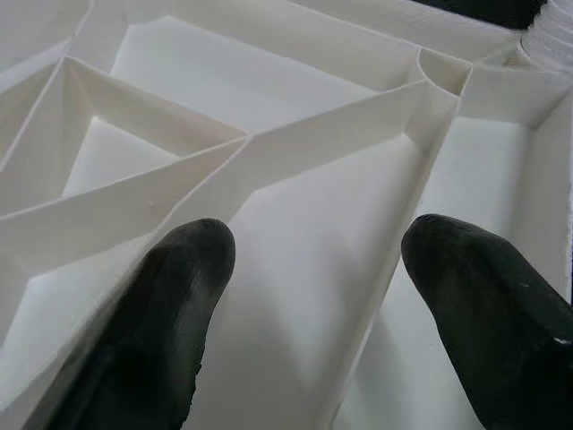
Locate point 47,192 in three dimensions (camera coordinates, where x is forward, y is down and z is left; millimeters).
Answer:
(150, -9, 100)

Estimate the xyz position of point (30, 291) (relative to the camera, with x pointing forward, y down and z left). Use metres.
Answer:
(0.131, 0.028, 0.094)

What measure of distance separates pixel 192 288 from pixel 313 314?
0.070 meters

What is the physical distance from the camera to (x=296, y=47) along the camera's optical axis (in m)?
0.222

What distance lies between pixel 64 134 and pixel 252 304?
11.7 centimetres

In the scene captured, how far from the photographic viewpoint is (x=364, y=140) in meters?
0.182

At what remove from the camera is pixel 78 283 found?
0.428 feet

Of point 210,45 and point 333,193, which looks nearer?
point 333,193

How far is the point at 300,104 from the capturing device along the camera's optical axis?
0.649ft

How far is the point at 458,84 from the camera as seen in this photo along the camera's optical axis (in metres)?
0.199

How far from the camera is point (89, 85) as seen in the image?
172 mm

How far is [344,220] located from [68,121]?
13.5cm

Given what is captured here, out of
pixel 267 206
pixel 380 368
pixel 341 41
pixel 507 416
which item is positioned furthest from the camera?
pixel 341 41

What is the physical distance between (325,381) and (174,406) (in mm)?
63

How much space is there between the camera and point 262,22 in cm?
22.3

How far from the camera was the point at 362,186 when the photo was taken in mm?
171

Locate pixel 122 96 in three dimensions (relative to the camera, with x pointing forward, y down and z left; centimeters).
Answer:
(17.0, -5.6, 7.8)

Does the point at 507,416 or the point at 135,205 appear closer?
the point at 507,416

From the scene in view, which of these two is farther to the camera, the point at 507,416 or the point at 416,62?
the point at 416,62

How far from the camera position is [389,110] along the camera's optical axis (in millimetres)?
179

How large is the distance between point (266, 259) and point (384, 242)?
0.164ft

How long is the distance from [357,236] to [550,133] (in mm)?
125

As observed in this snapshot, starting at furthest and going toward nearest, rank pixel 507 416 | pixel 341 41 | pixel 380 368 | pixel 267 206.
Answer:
1. pixel 341 41
2. pixel 267 206
3. pixel 380 368
4. pixel 507 416
